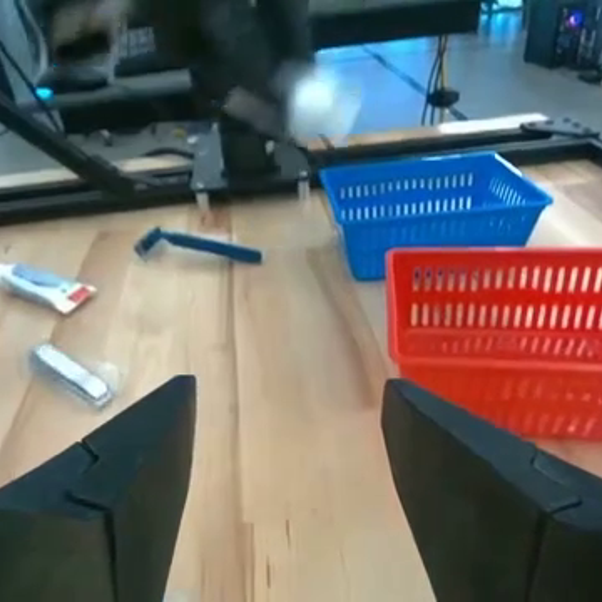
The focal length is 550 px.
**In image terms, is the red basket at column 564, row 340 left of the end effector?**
No

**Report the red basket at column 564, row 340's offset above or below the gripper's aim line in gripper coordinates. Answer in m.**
0.083 m down

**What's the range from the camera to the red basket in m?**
0.334 m

